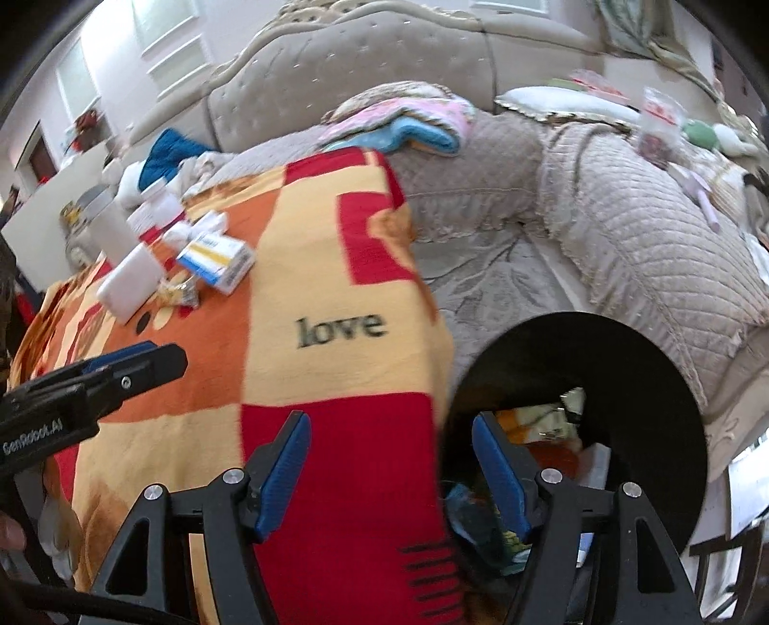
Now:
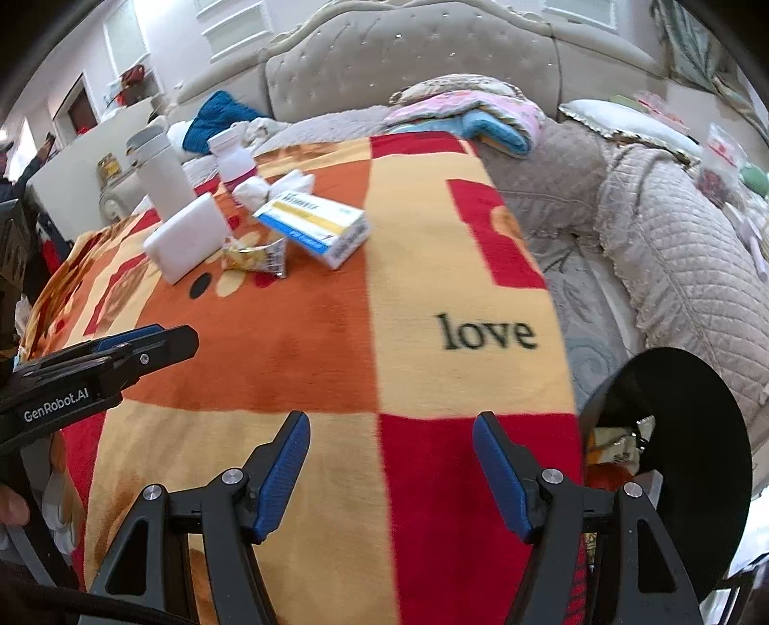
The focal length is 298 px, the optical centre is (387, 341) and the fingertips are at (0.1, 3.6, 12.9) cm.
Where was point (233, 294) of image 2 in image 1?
[164, 327]
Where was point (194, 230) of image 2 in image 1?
[135, 276]
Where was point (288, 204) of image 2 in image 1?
[198, 245]
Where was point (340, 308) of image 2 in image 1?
[228, 326]
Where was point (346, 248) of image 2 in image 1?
[235, 276]
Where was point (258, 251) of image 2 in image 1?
[177, 289]
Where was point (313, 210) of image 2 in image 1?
[214, 248]
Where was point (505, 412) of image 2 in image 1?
[344, 395]
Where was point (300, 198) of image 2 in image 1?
[208, 238]
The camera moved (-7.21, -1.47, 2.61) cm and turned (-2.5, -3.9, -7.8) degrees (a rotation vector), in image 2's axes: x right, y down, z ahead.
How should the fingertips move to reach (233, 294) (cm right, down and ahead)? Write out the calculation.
In image 1: (164, 327)
Lens distortion: too large to triangulate
Estimated depth ≈ 21.6 cm
Right of the camera ≈ -12.5 cm
Down from the camera ≈ -3.8 cm
Offset = (right, down, depth) - fingertips = (-12.5, -3.8, 21.6) - (0.1, 3.6, 12.9) = (-12.6, -7.4, 8.7) cm
Between the fingers? no
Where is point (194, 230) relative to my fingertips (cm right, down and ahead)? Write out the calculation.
In image 1: (135, 276)
Lens distortion: too large to triangulate
Estimated depth ≈ 23.2 cm
Right of the camera ≈ -18.9 cm
Down from the camera ≈ -10.9 cm
Offset = (right, down, depth) - fingertips = (-18.9, -10.9, 23.2) - (0.1, 3.6, 12.9) = (-19.0, -14.5, 10.3) cm
Between the fingers? no
